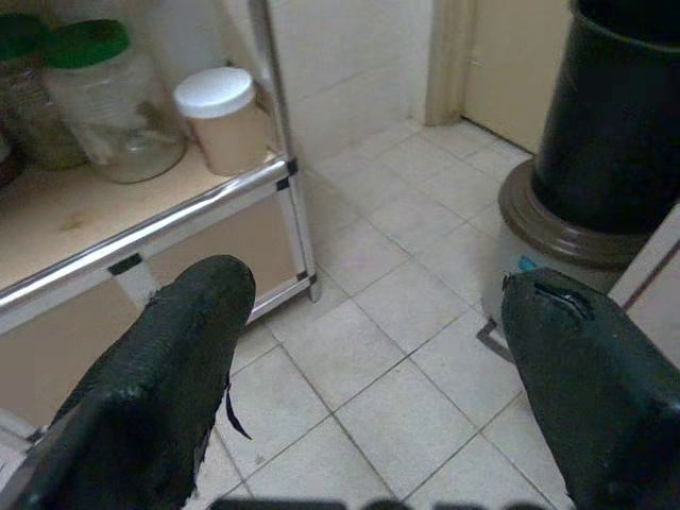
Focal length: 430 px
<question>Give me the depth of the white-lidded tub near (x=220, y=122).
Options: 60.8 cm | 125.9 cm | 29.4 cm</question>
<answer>60.8 cm</answer>
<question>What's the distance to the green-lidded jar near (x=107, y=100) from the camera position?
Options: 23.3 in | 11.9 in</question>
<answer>23.3 in</answer>
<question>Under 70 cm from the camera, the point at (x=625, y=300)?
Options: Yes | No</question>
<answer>Yes</answer>
